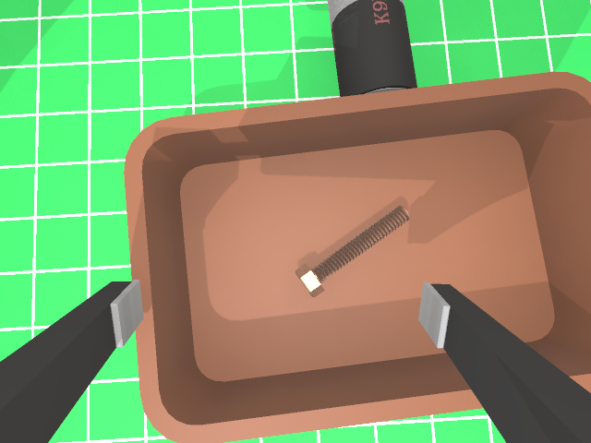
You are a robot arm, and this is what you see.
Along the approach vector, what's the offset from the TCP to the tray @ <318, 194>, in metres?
0.057
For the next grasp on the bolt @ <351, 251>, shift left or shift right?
right
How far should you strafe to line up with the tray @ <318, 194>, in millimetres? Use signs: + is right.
16
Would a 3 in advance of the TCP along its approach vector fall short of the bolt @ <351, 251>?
No.
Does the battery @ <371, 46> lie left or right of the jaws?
right
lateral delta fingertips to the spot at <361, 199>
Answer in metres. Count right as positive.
0.036
